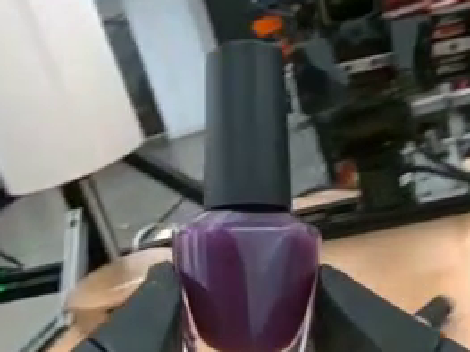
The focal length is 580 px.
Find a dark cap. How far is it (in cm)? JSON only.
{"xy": [247, 136], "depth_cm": 9.7}
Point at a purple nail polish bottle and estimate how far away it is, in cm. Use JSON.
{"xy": [243, 247], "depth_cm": 9.3}
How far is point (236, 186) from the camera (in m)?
0.096
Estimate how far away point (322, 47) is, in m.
0.445
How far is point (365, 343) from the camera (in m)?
0.074
